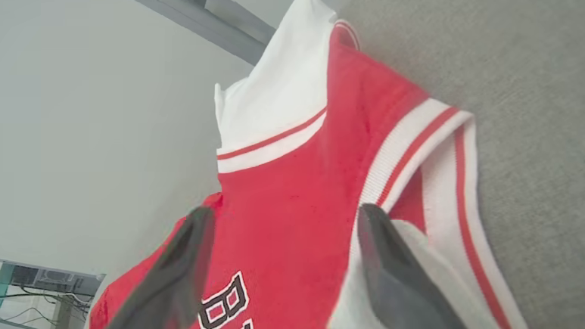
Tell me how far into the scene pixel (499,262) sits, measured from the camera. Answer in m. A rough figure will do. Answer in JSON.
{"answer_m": 0.12}
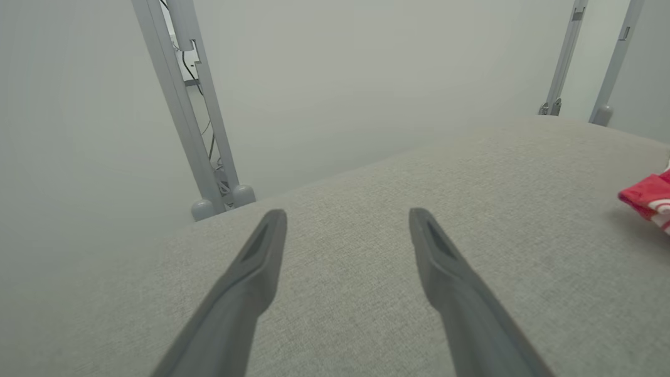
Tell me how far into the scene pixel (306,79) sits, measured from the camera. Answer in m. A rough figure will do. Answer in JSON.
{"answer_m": 0.58}
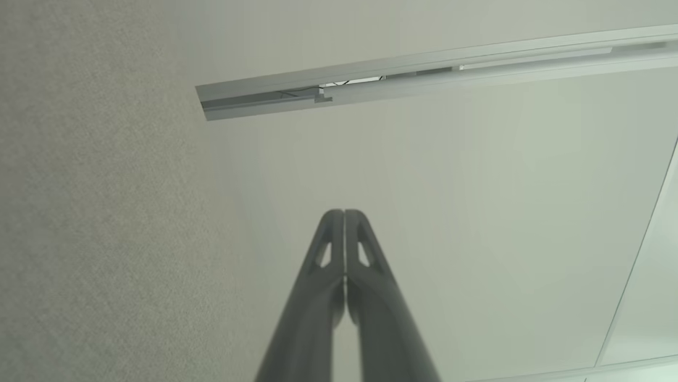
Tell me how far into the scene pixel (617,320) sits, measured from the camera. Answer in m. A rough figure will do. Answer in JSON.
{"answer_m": 1.02}
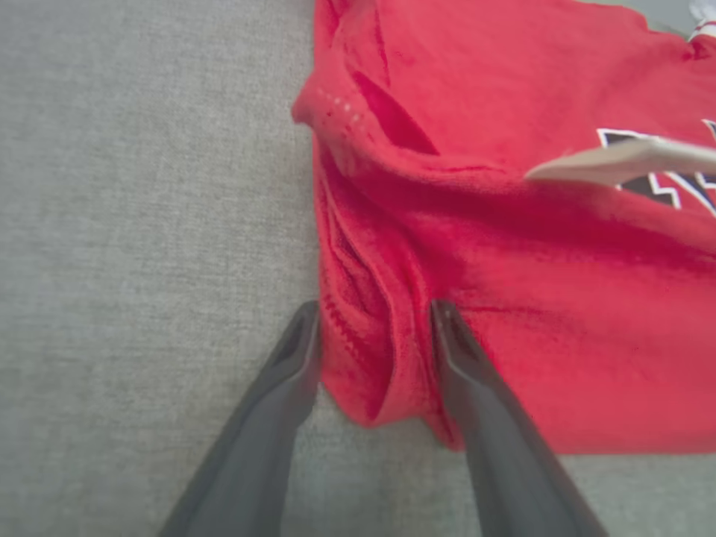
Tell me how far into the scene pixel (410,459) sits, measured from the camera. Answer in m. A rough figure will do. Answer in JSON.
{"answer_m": 0.09}
